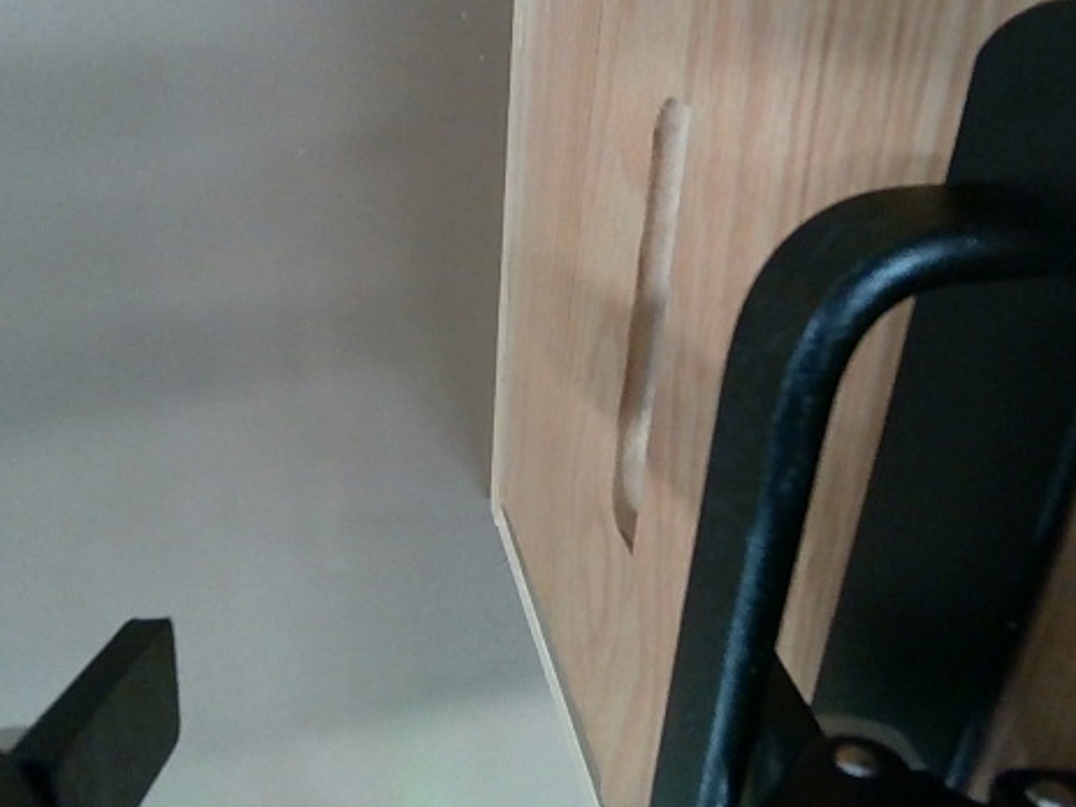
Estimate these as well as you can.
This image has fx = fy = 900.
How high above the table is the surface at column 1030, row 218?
26.1 centimetres
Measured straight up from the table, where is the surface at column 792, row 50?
19.6 centimetres
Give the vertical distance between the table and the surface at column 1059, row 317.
26.7 centimetres
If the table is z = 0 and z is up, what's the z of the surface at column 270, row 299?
0.0 centimetres
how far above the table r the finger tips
21.3 centimetres
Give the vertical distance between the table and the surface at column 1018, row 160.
25.5 centimetres
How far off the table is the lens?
33.9 centimetres
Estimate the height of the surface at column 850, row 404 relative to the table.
23.5 centimetres
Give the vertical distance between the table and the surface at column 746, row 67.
18.0 centimetres
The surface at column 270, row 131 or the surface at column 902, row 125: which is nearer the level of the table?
the surface at column 270, row 131
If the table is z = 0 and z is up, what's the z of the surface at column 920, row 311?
24.5 centimetres
